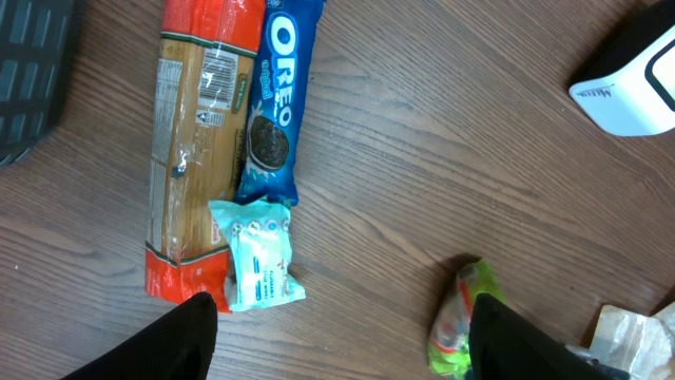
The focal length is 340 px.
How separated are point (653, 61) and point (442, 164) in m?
0.20

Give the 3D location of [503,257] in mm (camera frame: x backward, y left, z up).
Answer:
(-408, -197, -79)

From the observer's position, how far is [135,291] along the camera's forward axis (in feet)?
1.15

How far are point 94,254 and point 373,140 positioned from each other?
0.977 ft

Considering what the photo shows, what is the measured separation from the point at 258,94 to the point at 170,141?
8.1 cm

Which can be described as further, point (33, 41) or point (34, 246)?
point (34, 246)

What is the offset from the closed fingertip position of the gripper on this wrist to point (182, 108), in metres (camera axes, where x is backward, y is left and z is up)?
(-0.172, 0.121, 0.098)

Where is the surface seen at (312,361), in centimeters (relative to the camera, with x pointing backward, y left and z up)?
(-40.4, 3.1, -20.2)

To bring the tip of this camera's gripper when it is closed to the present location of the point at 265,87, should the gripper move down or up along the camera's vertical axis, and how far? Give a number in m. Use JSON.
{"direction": "up", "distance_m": 0.121}

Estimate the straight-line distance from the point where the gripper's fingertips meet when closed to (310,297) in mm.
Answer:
300

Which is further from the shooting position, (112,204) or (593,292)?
(593,292)

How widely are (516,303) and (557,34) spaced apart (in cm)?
31.3

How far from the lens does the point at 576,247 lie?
16.58 inches

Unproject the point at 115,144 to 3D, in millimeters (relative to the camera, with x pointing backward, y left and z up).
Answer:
(-311, 204, 43)

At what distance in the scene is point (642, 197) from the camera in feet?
1.37

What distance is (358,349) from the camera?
40.9 cm

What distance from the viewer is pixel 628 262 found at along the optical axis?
1.444 feet

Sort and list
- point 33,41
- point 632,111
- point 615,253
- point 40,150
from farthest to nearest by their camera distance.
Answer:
1. point 615,253
2. point 632,111
3. point 40,150
4. point 33,41

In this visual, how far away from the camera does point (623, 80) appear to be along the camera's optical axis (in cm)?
31.0

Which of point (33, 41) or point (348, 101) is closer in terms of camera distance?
point (33, 41)

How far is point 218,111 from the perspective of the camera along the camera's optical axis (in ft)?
0.90

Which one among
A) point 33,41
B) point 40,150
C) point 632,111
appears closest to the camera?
point 33,41

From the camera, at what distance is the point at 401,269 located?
390 mm

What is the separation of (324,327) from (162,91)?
0.29 metres

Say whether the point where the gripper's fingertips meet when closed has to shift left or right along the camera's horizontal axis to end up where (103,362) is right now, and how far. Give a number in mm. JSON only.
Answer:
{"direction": "left", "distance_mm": 41}

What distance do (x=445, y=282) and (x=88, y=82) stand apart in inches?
16.29

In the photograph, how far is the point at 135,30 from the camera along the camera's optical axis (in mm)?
291
